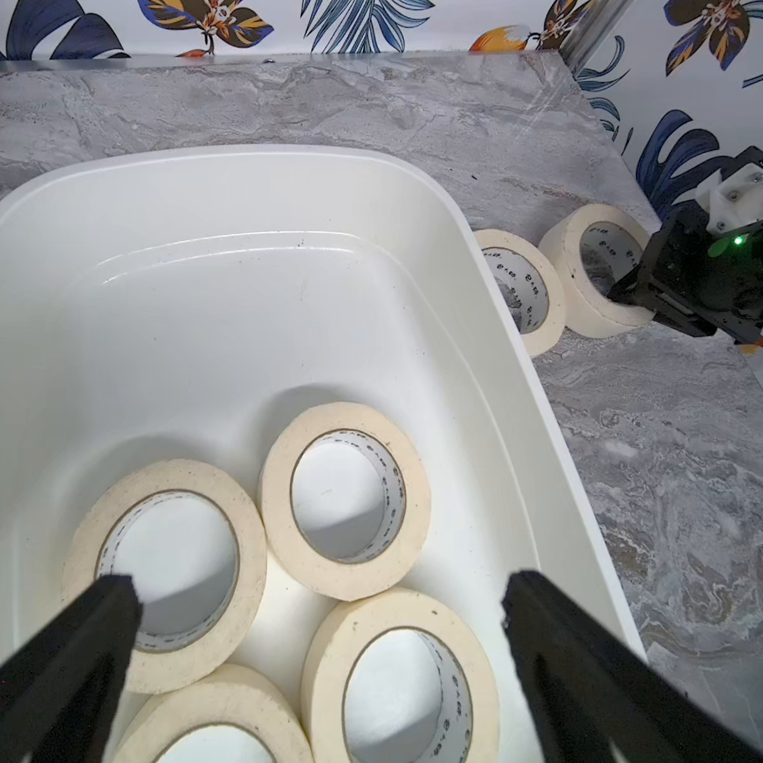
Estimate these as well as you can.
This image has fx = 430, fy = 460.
Query: Is the shallow off-white plastic storage box at pixel (192,292) left or right of the robot hand?
Result: left
Query: Give the along-axis distance from the fingertip plane to the shallow off-white plastic storage box at pixel (192,292).
Result: about 270 mm
